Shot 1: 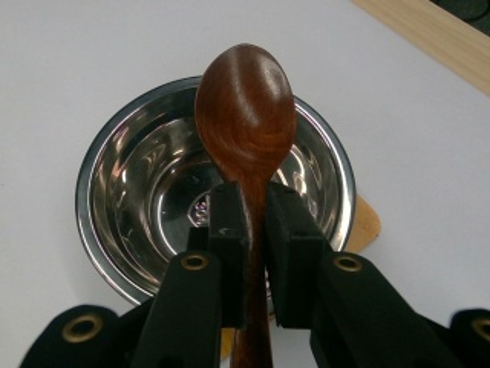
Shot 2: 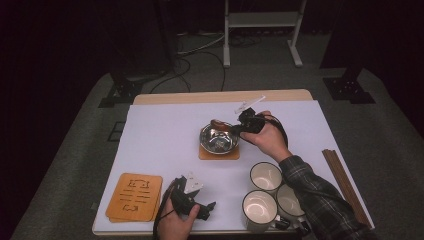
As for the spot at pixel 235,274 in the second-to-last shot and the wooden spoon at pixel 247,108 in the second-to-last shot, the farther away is the wooden spoon at pixel 247,108 in the second-to-last shot.
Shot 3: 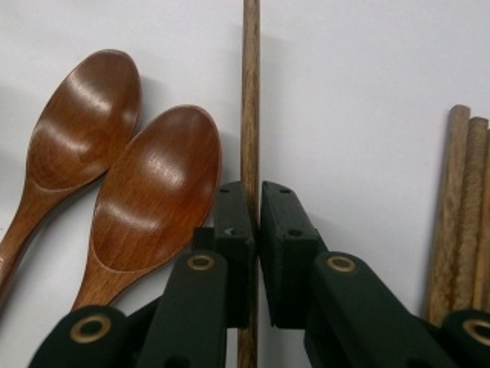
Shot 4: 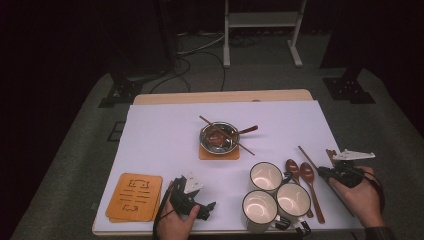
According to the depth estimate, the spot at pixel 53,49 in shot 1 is 267 millimeters from the camera.
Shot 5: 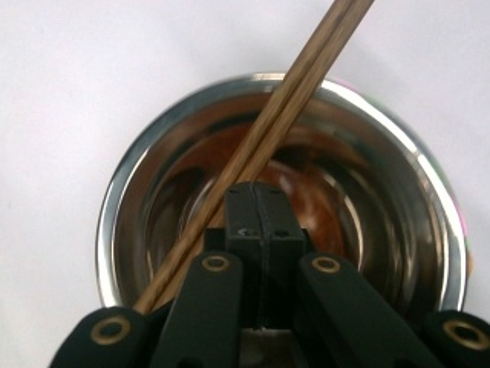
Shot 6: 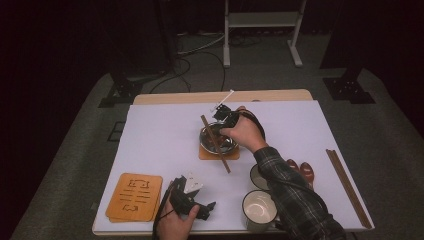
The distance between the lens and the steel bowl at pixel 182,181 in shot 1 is 210 millimeters.
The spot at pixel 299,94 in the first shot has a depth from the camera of 259 millimeters.
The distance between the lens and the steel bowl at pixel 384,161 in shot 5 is 143 millimeters.
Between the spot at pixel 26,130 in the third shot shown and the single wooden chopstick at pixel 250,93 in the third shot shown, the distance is 105 millimeters.
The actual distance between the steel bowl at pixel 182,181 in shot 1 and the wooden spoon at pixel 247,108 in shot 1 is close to 97 millimeters.
